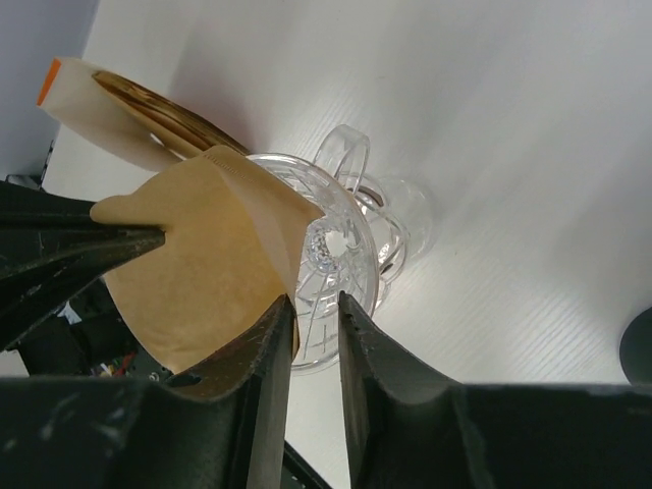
* **pixel (517, 256) distance from lens:** 13.1 inches.
* **estimated depth of pixel (299, 207):** 5.9 inches.
* **pixel (178, 213) depth from viewpoint:** 6.4 inches.
